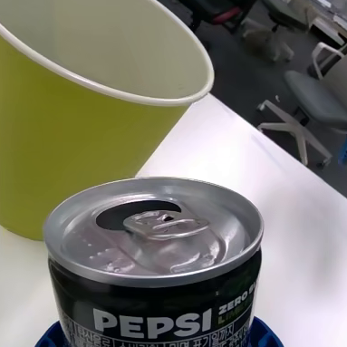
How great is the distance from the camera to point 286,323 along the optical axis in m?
0.479

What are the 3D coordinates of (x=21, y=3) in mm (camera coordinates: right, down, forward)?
(-142, -158, 338)

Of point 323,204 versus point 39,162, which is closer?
point 39,162

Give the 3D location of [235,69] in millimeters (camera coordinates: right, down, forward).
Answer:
(544, -906, 3208)

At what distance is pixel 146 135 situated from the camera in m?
0.286

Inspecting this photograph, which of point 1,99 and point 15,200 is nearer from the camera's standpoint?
point 1,99

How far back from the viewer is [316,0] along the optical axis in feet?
10.191

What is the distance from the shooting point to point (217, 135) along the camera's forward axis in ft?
2.364

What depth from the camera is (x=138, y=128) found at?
0.271 m

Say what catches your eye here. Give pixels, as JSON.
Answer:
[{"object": "can", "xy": [156, 309]}]

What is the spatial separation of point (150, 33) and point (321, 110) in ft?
7.039

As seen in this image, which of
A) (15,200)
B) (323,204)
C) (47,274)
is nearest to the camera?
(15,200)

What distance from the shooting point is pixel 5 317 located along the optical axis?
31.9 centimetres

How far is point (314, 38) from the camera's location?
4746mm

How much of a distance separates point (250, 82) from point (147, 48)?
9.586 ft

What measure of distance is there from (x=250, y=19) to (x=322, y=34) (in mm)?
1211

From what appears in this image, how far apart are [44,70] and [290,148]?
2.611m

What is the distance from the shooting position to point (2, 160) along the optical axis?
0.305m
